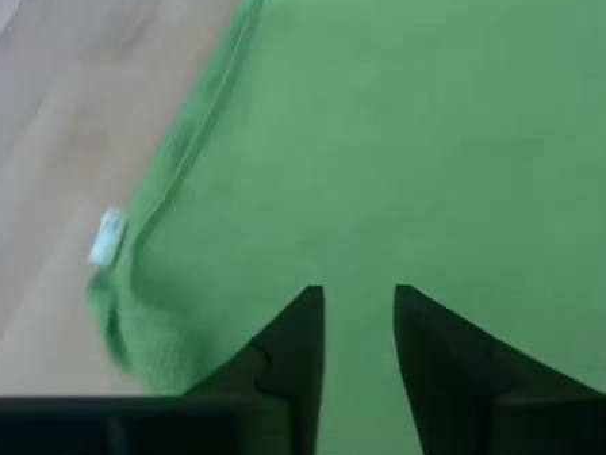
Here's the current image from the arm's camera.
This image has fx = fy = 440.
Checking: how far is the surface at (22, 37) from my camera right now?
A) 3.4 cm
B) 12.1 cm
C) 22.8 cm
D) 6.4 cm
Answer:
C)
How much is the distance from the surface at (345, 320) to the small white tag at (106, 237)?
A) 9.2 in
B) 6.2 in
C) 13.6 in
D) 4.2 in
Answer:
D)
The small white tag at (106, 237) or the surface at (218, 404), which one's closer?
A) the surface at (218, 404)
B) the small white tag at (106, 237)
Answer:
A)
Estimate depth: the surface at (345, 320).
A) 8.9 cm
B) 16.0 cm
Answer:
B)
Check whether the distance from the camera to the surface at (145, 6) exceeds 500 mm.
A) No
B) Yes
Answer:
A)
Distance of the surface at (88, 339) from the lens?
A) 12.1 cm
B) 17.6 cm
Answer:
B)
